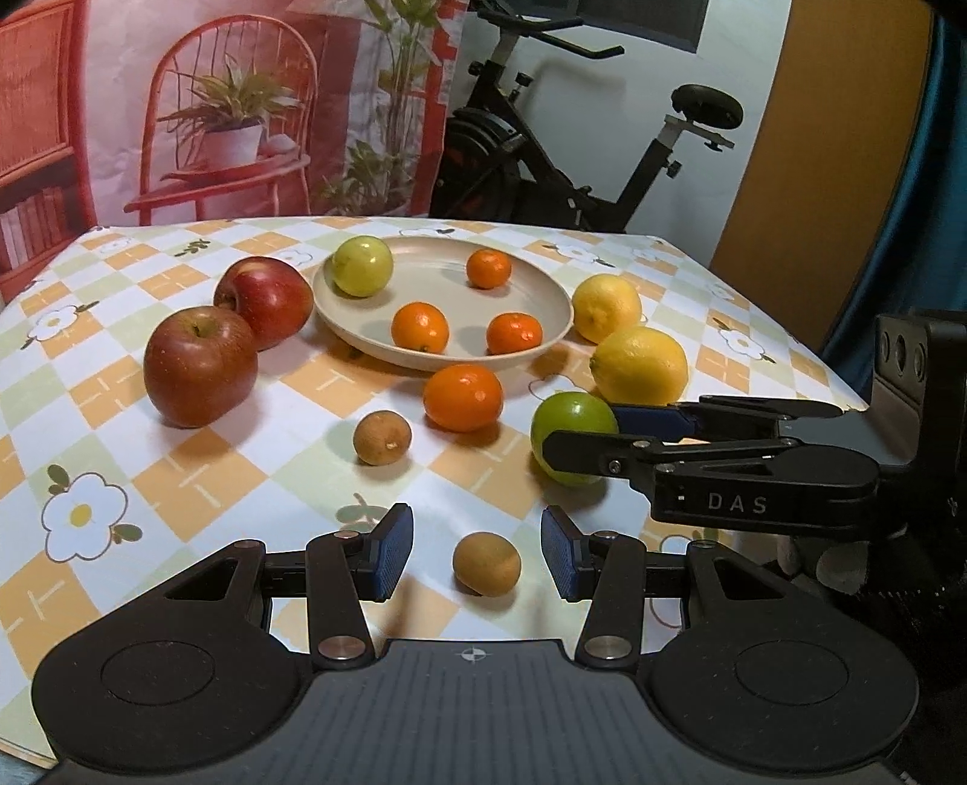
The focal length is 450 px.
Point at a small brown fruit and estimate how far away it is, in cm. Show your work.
Pixel: (487, 563)
Edge pixels: (452, 564), (521, 564)
Apparent size = 521 - 452 = 69 px
True size ≈ 2.8 cm
Depth = focal length · true size / apparent size = 450 · 2.8 / 69 = 18.3 cm
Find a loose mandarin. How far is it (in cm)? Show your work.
Pixel: (463, 397)
Edge pixels: (422, 399), (503, 399)
Apparent size = 503 - 422 = 81 px
True size ≈ 4.4 cm
Depth = focal length · true size / apparent size = 450 · 4.4 / 81 = 24.4 cm
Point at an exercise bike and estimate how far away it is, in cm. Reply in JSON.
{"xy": [544, 157], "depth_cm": 122.1}
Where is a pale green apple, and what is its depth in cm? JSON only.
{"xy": [361, 266], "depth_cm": 31.6}
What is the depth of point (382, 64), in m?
0.888
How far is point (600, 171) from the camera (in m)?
1.378
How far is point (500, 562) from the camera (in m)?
0.172
